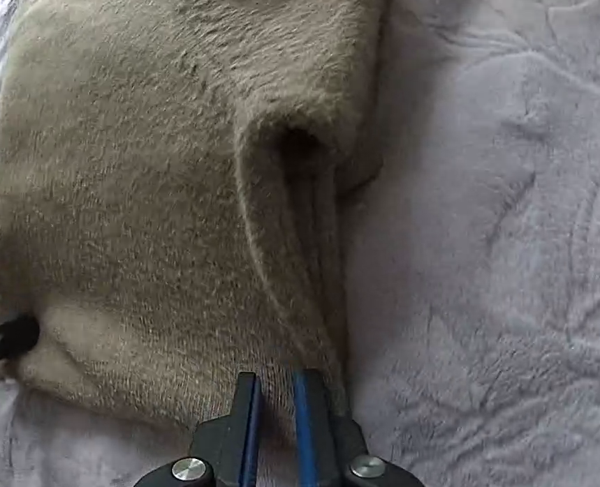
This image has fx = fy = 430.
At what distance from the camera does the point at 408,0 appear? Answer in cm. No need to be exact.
13 cm
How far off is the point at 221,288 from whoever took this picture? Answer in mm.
130 mm
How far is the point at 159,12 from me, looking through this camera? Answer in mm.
159 mm
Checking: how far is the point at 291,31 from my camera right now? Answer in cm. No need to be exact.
13 cm
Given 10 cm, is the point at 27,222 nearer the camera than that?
no
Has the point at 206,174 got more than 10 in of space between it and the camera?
no
